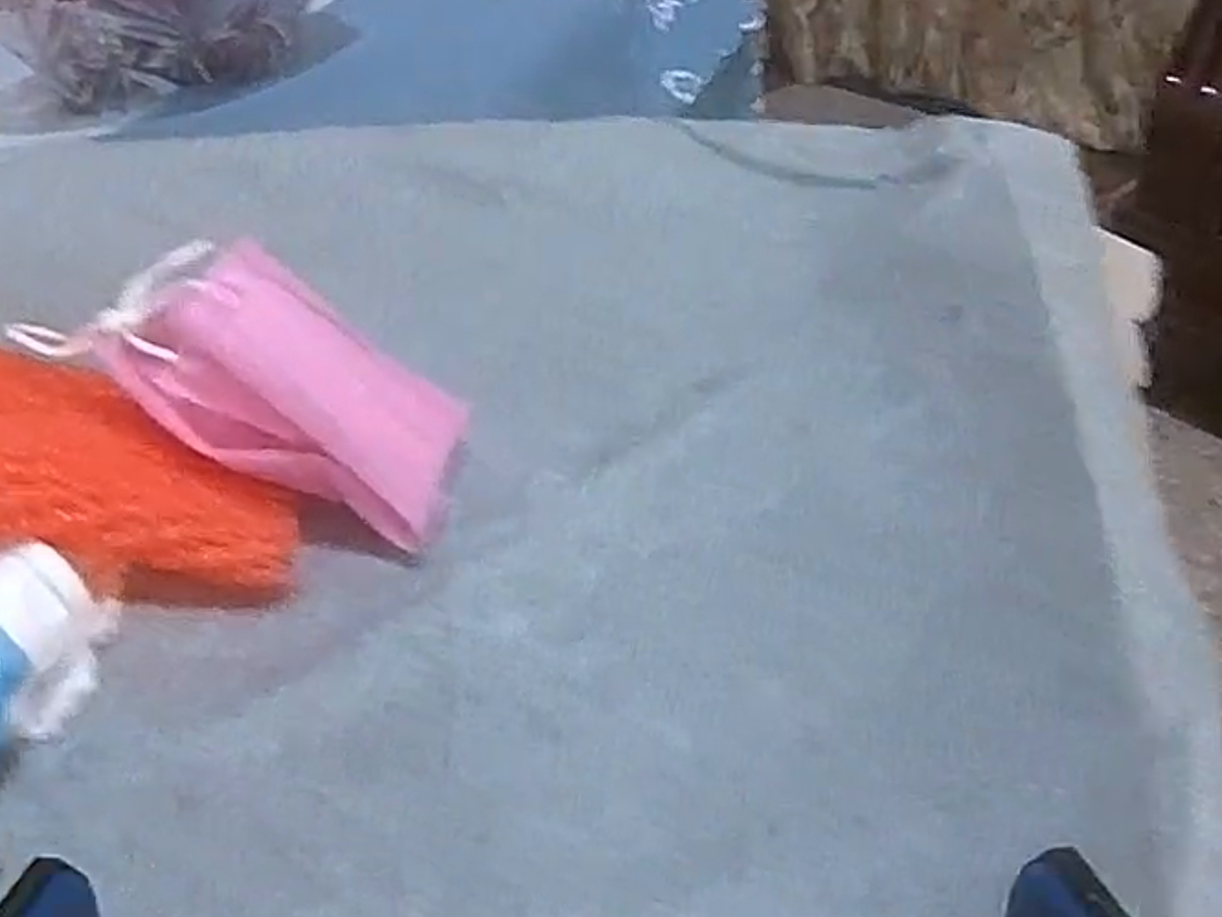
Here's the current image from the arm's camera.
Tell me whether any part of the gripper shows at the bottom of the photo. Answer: Yes, two dark blue and black tips show at the bottom edge.
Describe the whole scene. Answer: A grey-blue cloth covers a flat surface, with a folded pink face mask, a fuzzy orange item and part of a white and blue object on its left side. Behind it are a shiny blue material, a crinkled clear or purplish item and a brown textured object. Two dark gripper tips show at the bottom.
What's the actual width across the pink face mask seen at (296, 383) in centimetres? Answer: 4.6 cm
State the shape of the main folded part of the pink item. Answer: Roughly rectangular
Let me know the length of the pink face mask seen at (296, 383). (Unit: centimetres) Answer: 8.9 cm
